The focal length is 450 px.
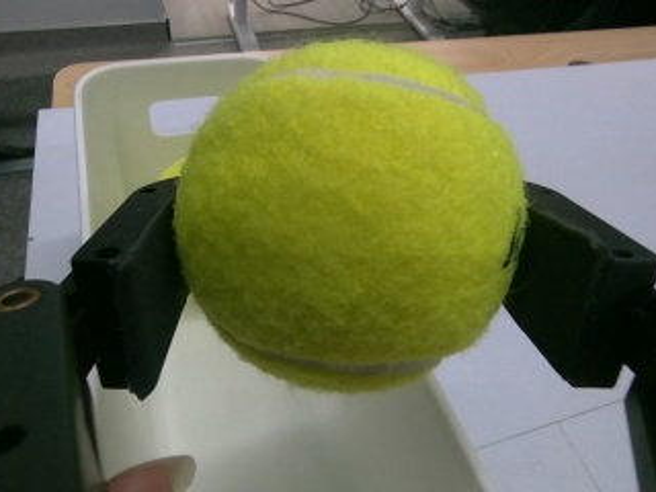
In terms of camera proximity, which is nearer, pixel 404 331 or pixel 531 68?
pixel 404 331

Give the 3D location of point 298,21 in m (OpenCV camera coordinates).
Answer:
(-0.129, -0.969, 1.910)

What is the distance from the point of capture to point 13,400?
53mm

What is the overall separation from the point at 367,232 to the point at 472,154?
0.023 metres

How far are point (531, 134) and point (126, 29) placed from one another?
1645mm

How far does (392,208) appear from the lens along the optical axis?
0.073 m

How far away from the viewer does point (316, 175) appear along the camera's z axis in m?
0.073

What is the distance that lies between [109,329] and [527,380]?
0.745 feet

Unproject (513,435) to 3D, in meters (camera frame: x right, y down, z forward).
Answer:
(0.091, 0.093, 0.221)

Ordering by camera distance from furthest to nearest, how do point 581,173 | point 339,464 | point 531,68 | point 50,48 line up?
1. point 50,48
2. point 531,68
3. point 581,173
4. point 339,464

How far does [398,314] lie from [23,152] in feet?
4.610

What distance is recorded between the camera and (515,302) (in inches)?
4.08

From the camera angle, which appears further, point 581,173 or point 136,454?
point 581,173

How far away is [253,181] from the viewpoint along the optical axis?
7.6cm

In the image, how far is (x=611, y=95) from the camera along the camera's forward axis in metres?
0.443

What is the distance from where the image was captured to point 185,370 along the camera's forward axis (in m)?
0.219

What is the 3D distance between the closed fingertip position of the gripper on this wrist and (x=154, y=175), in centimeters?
18.4

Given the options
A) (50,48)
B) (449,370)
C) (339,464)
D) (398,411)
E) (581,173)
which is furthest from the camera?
(50,48)

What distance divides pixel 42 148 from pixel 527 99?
0.408 meters

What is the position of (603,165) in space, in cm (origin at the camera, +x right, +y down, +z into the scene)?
(22.5, -6.6, 37.0)

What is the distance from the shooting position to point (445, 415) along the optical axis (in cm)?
12.8

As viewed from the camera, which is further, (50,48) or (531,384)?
(50,48)

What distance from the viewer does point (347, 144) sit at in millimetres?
73

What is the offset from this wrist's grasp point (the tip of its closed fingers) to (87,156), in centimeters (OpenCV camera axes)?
(-9.7, -3.1, 6.7)

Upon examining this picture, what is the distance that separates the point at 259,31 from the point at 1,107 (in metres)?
0.983

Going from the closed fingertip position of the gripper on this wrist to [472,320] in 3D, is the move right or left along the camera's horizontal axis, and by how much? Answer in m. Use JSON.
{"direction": "right", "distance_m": 0.026}

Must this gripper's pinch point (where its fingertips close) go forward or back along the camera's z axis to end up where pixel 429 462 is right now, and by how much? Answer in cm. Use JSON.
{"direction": "forward", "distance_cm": 3.4}
